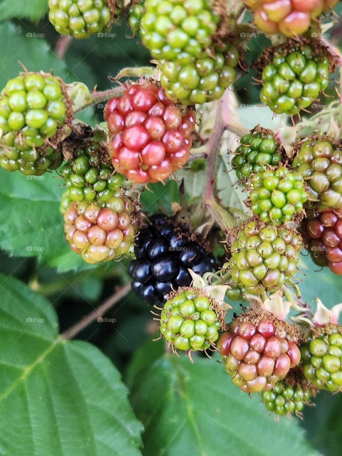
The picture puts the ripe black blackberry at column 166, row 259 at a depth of 14.7 cm.
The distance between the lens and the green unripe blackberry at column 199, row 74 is 10.7 cm.
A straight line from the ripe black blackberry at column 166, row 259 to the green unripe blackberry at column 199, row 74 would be 5.2 cm long.
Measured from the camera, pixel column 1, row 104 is 11.3 cm away.
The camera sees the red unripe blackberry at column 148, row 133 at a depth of 11.5 cm.
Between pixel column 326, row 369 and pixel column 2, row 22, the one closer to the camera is pixel column 326, row 369.
